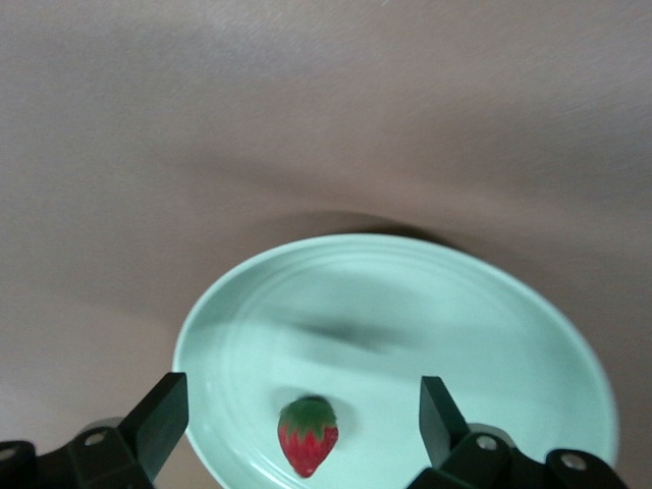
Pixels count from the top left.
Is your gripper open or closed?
The gripper is open, with its two fingers spread apart.

Please tell me the depth of the spot at (116, 217) as seen from the camera. Measure in mm. Reply in plain English.
I'd say 202 mm.

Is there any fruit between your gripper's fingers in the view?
Yes, a strawberry is visible between them.

Distance from camera to the spot at (151, 102): does it exceed 400 mm? Yes or no?
no

Tell me the distance from the viewpoint to the pale mint-green plate at (428, 317). Measure in mm. Reply in plain English.
Close to 177 mm.

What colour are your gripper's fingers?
Black.

